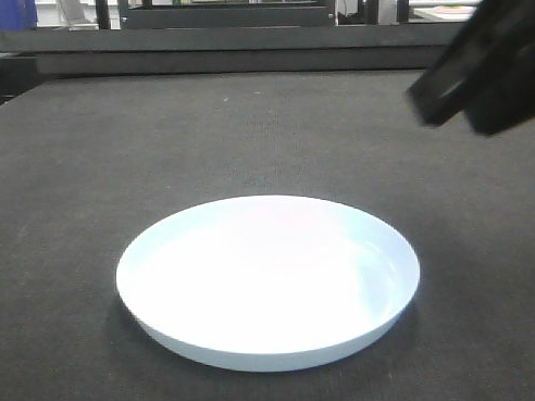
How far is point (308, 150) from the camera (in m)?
0.597
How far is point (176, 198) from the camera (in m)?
0.477
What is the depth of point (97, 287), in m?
0.346
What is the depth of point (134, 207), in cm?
45.8
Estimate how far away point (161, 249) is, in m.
0.370
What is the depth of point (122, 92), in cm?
89.5
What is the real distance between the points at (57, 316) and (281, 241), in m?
0.157
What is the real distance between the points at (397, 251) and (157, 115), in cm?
49.8
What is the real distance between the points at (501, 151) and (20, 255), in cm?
48.0
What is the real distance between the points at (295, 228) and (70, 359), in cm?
18.9
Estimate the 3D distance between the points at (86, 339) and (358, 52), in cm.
82.1
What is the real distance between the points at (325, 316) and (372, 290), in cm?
4.1
